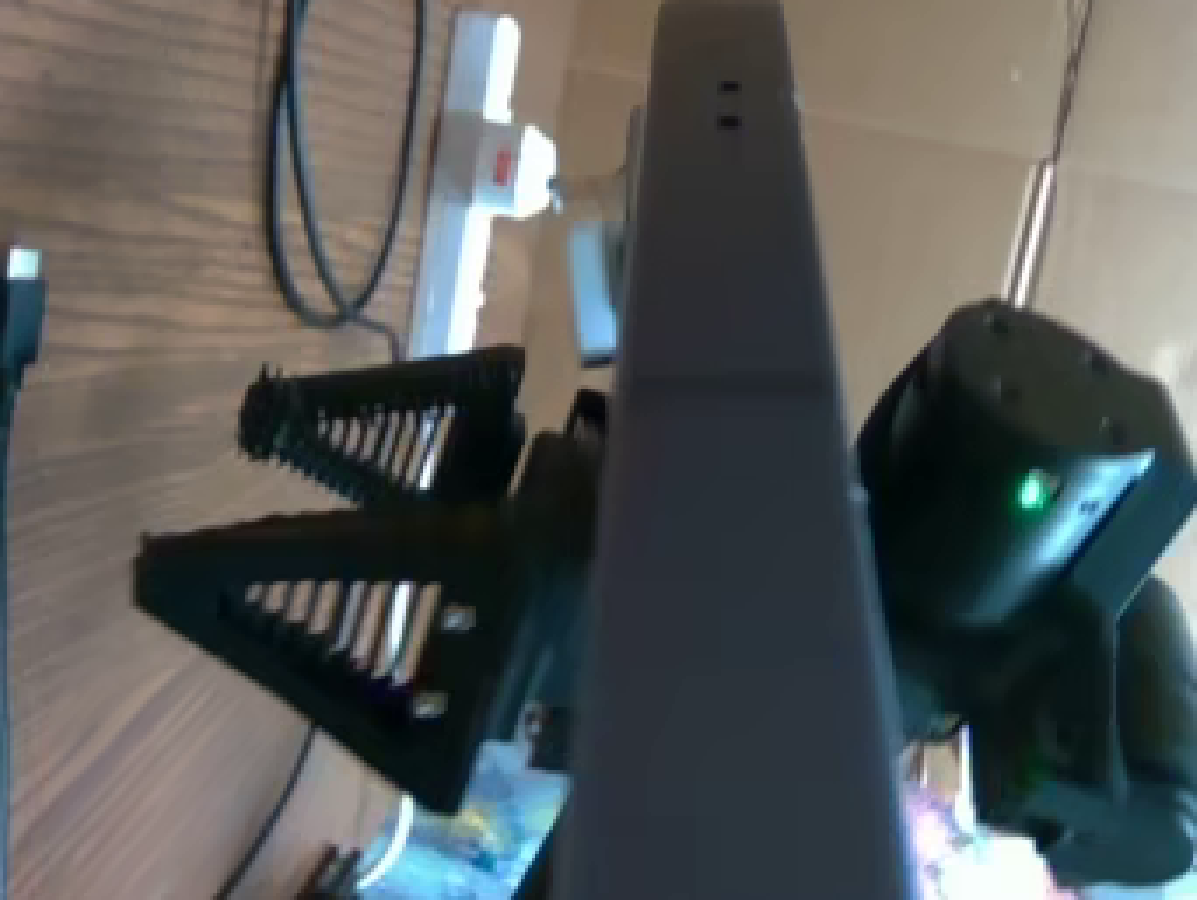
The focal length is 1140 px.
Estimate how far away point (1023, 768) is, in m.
0.295
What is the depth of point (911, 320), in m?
1.048
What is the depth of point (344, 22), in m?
0.447
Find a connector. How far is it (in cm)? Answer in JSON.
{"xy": [8, 344], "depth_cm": 26.3}
